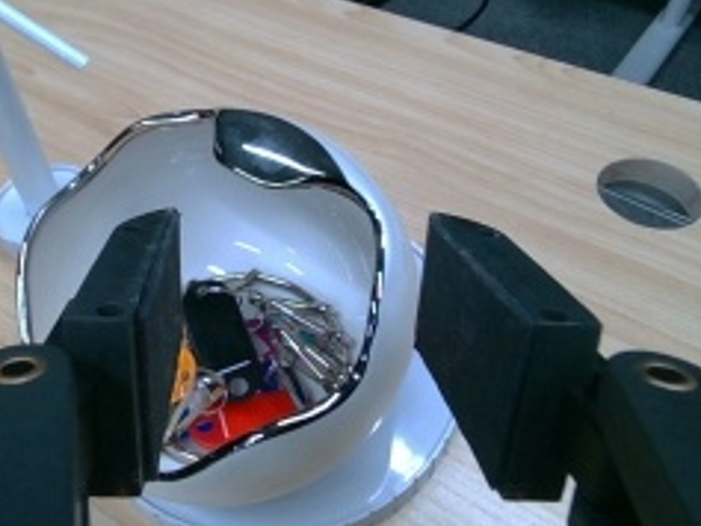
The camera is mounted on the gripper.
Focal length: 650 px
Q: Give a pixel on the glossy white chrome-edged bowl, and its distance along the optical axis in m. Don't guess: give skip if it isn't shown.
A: column 113, row 205, 0.236 m
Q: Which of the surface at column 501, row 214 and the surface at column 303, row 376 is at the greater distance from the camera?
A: surface at column 501, row 214
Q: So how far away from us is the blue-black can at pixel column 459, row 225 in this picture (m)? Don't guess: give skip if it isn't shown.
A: skip
